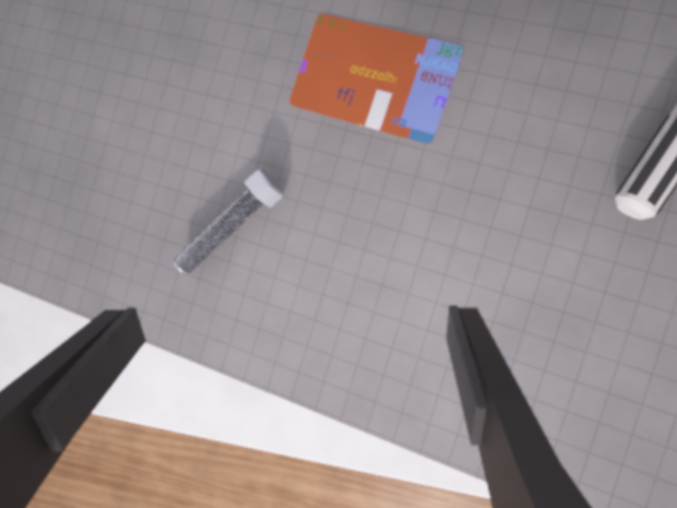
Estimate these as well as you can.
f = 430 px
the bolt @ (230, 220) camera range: 23.9 centimetres
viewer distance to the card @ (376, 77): 23.2 centimetres
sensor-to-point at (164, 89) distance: 27.5 centimetres
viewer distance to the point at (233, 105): 25.9 centimetres
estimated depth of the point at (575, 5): 20.2 centimetres
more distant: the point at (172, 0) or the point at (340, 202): the point at (172, 0)
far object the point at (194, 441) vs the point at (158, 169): the point at (194, 441)
